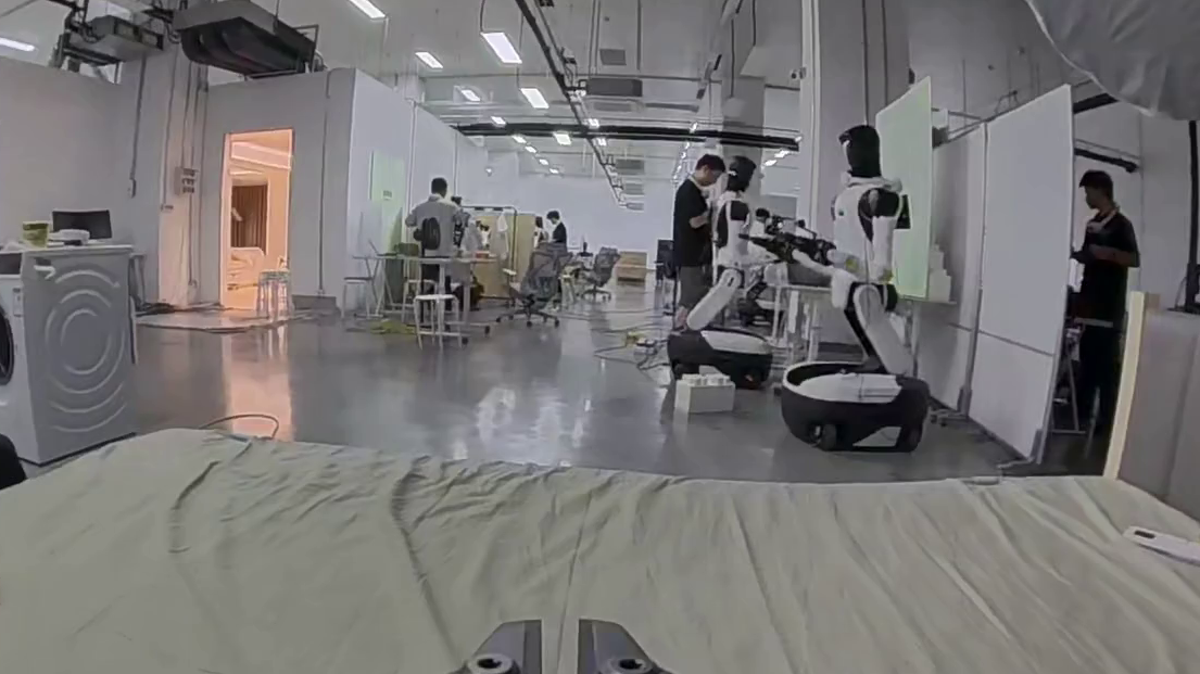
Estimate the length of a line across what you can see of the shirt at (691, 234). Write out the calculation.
True size ~ 65.9 cm
Edges: (691, 180), (691, 266)
Apparent size = 266 - 180 = 86 px
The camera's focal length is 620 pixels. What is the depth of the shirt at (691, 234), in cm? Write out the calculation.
Depth = focal length * true size / apparent size = 620 * 65.9 / 86 = 475.1 cm
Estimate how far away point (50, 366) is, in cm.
184.7
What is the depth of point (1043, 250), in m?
2.279
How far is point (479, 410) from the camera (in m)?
3.444
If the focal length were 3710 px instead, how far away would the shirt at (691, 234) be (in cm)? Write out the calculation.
Depth = focal length * true size / apparent size = 3710 * 65.9 / 86 = 2842.9 cm
